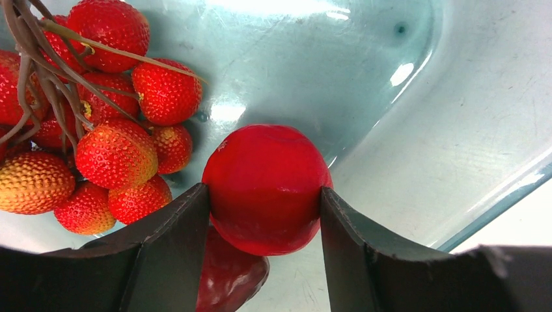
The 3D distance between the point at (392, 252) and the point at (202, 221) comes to 0.085 meters.
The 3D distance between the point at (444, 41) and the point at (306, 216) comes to 0.129 meters.
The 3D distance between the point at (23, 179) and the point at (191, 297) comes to 0.115 meters.
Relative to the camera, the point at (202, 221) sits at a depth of 0.125 meters.
